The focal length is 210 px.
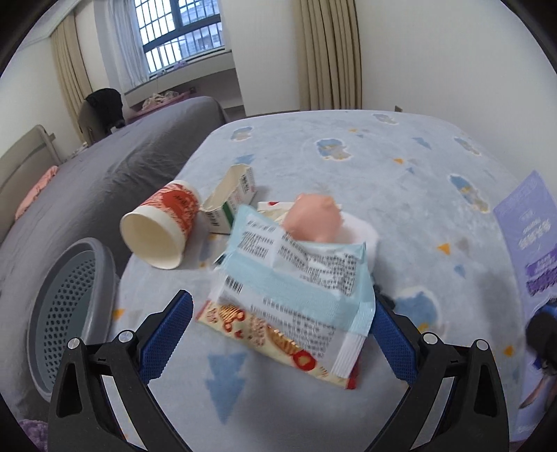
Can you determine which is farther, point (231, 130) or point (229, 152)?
point (231, 130)

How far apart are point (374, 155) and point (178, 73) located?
2313 mm

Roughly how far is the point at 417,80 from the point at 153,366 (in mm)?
1198

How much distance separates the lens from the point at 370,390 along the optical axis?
10.5cm

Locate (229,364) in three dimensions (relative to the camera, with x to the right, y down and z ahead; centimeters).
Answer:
(-3.6, 9.6, 13.2)

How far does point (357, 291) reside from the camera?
0.096m

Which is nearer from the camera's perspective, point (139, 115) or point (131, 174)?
point (131, 174)

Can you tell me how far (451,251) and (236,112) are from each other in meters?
2.441

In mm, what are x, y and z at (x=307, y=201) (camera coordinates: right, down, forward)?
(16, -18, 120)

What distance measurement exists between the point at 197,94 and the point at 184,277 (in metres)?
2.647

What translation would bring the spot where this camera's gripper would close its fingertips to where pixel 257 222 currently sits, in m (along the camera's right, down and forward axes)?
(-0.013, -0.041, 0.003)

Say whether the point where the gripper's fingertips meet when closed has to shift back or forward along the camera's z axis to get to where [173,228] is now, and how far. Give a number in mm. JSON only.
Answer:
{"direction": "forward", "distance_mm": 43}

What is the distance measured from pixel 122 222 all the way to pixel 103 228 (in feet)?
1.064

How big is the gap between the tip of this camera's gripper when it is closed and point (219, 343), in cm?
6.9

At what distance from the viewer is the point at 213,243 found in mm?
216

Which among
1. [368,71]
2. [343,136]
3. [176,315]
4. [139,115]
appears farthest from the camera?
[139,115]

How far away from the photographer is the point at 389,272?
0.165m

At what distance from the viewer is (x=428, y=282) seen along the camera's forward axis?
0.150m

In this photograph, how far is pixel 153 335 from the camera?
0.221 ft

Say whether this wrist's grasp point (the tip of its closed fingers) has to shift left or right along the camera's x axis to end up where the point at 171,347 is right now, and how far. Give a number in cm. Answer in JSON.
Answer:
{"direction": "left", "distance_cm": 4.9}

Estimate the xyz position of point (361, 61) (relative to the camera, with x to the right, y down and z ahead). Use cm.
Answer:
(65.7, -137.2, 119.4)

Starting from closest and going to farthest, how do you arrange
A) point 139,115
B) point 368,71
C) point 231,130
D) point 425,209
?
point 425,209
point 231,130
point 368,71
point 139,115

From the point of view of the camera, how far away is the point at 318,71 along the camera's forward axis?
1333 mm

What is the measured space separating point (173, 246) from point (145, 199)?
445 millimetres

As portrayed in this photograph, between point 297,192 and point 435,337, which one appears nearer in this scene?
point 435,337

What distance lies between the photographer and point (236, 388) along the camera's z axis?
119 millimetres

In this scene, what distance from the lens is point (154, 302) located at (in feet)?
0.570
